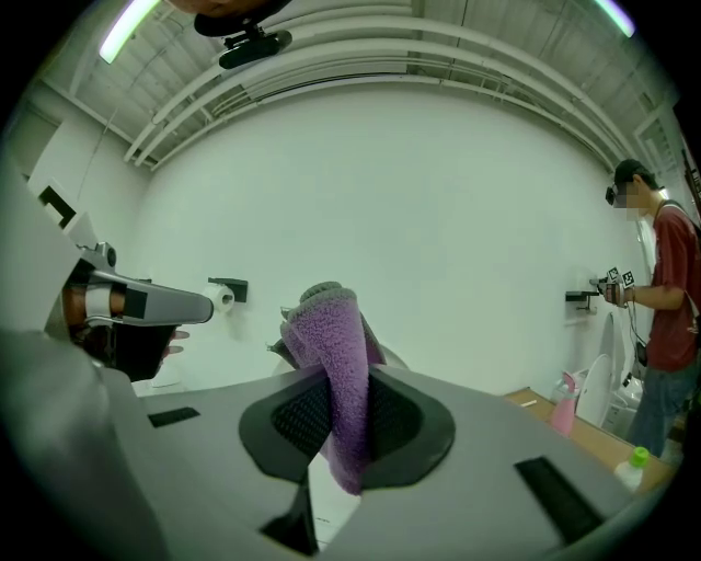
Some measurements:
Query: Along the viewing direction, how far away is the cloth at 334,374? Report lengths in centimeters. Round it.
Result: approx. 8 centimeters
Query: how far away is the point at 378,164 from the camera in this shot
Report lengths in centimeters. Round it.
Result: approx. 66 centimeters
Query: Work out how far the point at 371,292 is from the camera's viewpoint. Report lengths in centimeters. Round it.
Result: approx. 59 centimeters
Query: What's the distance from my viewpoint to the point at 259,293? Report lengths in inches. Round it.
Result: approx. 26 inches
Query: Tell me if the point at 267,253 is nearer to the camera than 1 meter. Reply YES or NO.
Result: YES
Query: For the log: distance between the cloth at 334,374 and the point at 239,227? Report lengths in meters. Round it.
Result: approx. 0.90 meters
